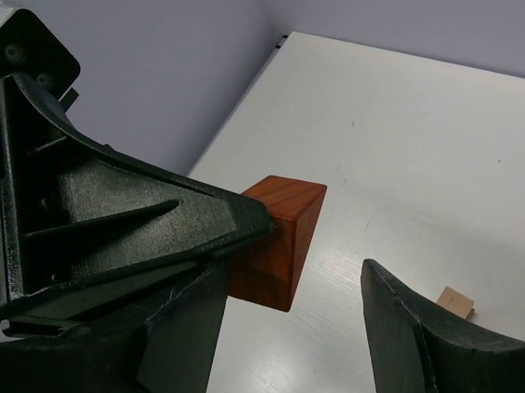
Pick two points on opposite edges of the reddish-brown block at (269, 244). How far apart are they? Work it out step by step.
Physical size ≈ 5.8 cm
Edge pixels: (254, 301), (288, 178)
Apparent size = √((288 - 254)² + (301 - 178)²) = 128 px
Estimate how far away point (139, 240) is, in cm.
13.1
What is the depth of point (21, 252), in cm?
12.1
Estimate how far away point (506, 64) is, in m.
0.558
